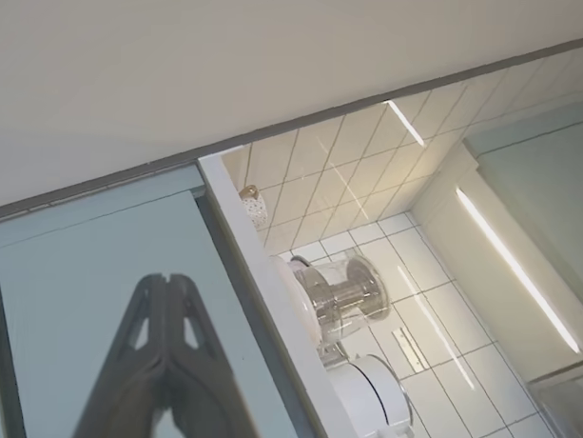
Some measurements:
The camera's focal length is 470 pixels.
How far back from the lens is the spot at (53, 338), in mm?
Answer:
I'd say 652 millimetres.
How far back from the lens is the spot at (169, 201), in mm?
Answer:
I'd say 815 millimetres.
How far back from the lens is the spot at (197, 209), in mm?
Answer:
I'd say 816 millimetres.
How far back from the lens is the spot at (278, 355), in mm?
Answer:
I'd say 717 millimetres.
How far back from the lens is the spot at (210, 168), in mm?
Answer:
I'd say 851 millimetres.
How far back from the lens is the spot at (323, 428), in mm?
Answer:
I'd say 651 millimetres.
